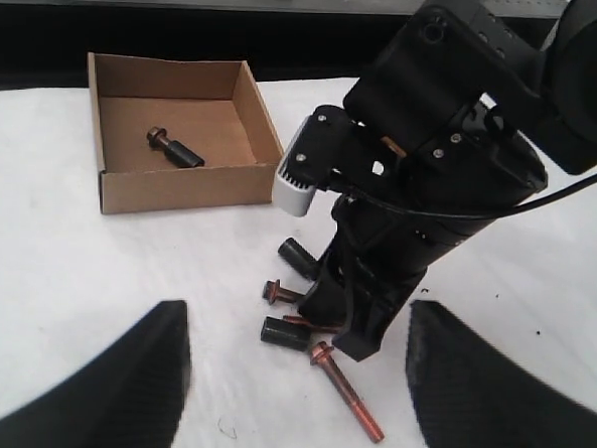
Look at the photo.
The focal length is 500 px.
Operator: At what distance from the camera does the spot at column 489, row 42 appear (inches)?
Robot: It's 8.5 in away.
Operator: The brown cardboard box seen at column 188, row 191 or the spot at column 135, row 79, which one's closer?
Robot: the brown cardboard box seen at column 188, row 191
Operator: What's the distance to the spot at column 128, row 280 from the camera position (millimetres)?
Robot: About 375 mm from the camera.
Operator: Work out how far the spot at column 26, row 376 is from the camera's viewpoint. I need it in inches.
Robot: It's roughly 12.5 in from the lens.
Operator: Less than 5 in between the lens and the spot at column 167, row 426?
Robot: Yep.
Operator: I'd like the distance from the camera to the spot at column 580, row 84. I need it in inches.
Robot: Roughly 7.9 in.
